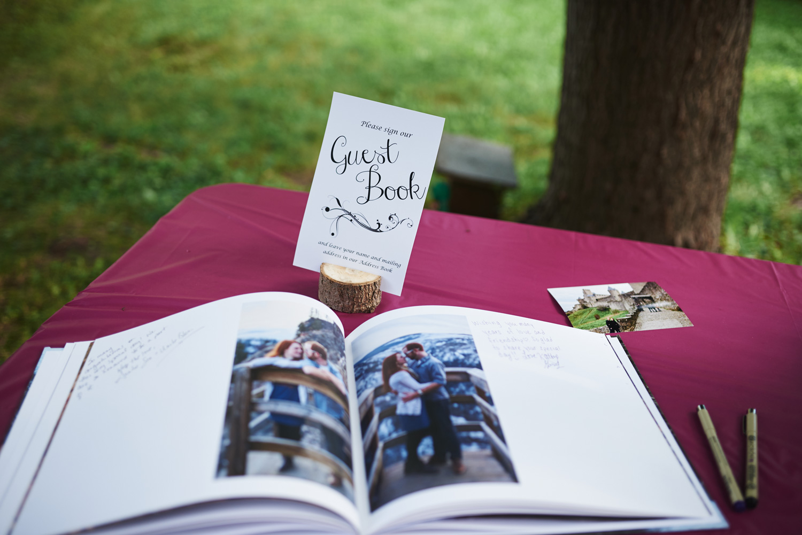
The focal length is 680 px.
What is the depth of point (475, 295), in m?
0.749
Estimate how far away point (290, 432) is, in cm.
51.0
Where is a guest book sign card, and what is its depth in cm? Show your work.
Pixel: (368, 189)
Edge pixels: (349, 266), (391, 106)
Size in the image = √((391 - 349)² + (266 - 106)²) = 165 px
Physical size ≈ 17.5 cm
Depth = focal length · physical size / size in the image = 680 · 17.5 / 165 = 72.1 cm
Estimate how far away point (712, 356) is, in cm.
67.6
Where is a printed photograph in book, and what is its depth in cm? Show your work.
Pixel: (288, 397)
Edge pixels: (282, 302), (294, 475)
Size in the image = √((294 - 282)² + (475 - 302)²) = 173 px
Physical size ≈ 13.8 cm
Depth = focal length · physical size / size in the image = 680 · 13.8 / 173 = 54.2 cm
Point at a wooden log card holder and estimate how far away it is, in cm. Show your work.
Pixel: (349, 289)
Edge pixels: (320, 281), (381, 297)
Size in the image = √((381 - 320)² + (297 - 281)²) = 63 px
Physical size ≈ 6.6 cm
Depth = focal length · physical size / size in the image = 680 · 6.6 / 63 = 71.2 cm
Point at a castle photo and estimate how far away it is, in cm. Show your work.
Pixel: (621, 307)
Edge pixels: (552, 295), (686, 316)
Size in the image = √((686 - 552)² + (316 - 295)²) = 136 px
Physical size ≈ 14.8 cm
Depth = focal length · physical size / size in the image = 680 · 14.8 / 136 = 74.0 cm
